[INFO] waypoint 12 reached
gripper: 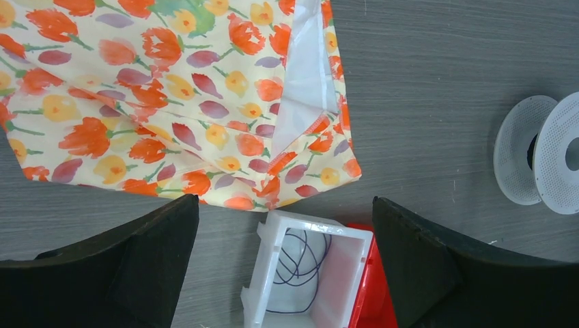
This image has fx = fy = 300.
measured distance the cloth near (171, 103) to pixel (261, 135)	10 cm
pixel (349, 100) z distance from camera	41 cm
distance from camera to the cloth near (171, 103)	31 cm
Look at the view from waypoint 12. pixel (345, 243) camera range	38 cm
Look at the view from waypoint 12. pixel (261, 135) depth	35 cm
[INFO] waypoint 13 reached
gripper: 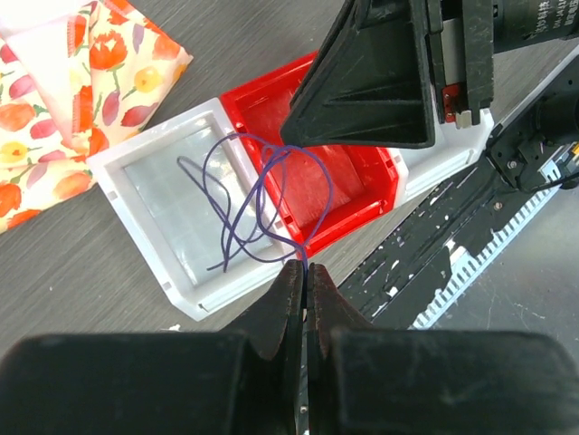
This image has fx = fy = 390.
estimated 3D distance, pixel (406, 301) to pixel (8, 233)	43 cm
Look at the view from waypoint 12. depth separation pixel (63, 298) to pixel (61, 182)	23 cm
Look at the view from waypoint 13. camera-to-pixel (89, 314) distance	41 cm
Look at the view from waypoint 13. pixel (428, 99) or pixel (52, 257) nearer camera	pixel (428, 99)
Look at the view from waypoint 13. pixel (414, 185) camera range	42 cm
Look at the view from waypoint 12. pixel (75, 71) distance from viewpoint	28 cm
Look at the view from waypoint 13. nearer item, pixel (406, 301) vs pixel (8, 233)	pixel (8, 233)
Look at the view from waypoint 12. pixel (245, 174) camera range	34 cm
